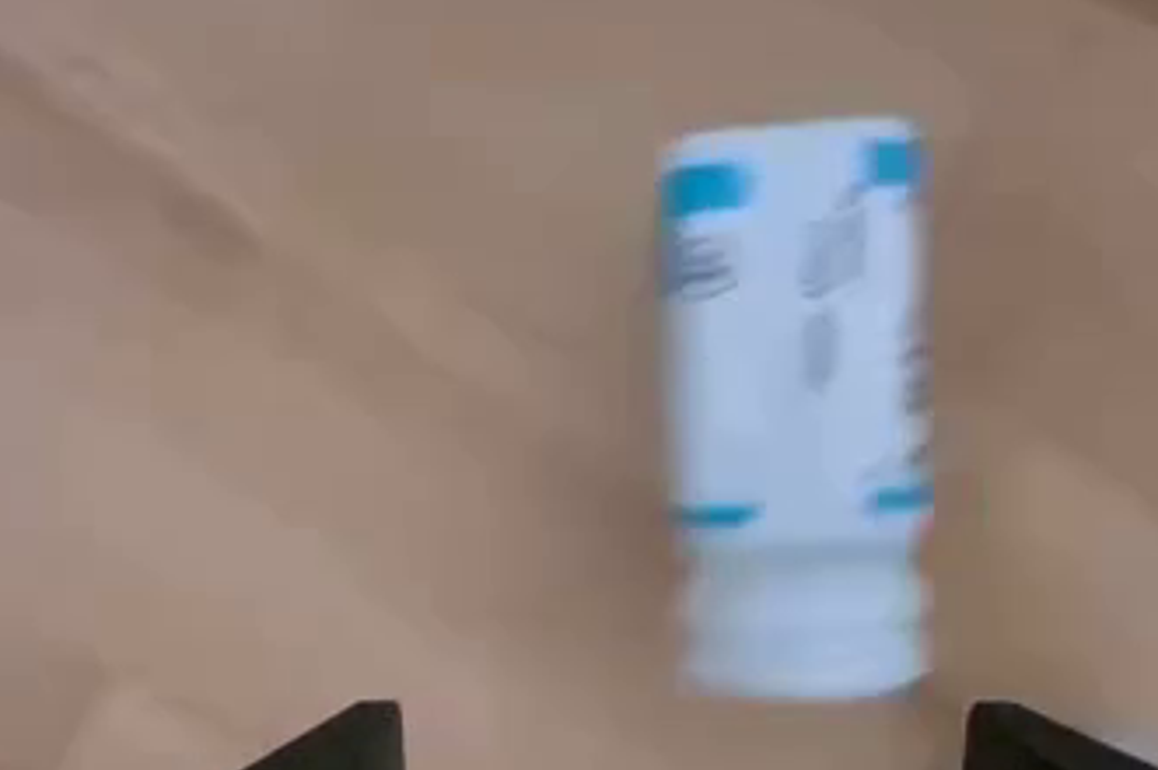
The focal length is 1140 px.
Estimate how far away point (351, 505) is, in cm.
22.2
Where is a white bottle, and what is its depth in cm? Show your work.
Position in the image: (788, 197)
Opposite edges: (790, 125), (805, 699)
Apparent size = sqrt((805 - 790)**2 + (699 - 125)**2) = 574 px
Real size ~ 8.1 cm
Distance = focal length * real size / apparent size = 1140 * 8.1 / 574 = 16.1 cm
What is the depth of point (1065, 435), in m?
0.203
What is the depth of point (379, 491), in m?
0.221
